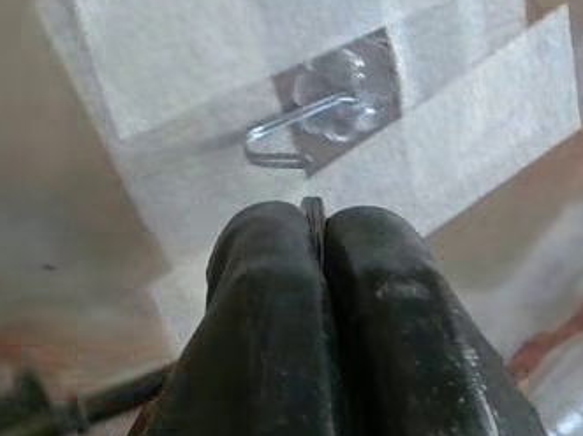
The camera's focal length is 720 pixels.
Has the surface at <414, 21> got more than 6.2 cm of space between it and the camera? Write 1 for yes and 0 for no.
1
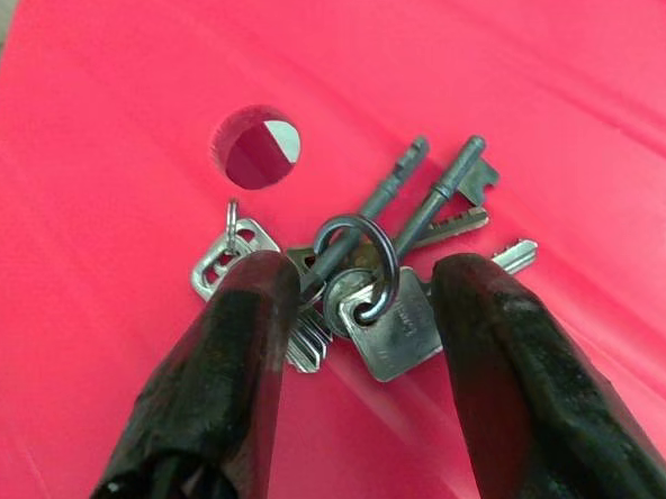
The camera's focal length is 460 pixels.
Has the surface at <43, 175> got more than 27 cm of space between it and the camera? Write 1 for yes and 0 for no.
0
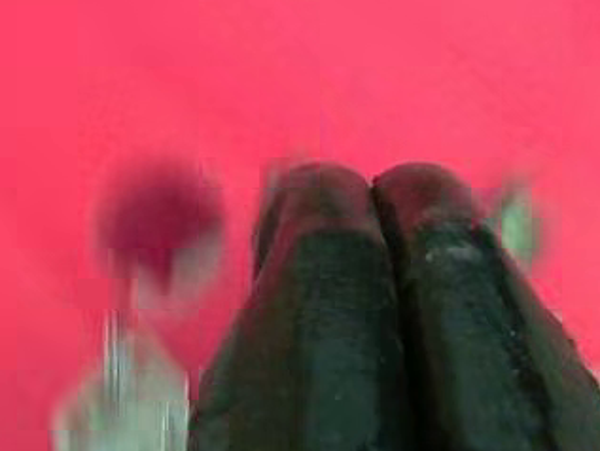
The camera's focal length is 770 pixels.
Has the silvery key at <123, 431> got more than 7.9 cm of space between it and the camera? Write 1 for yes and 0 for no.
1
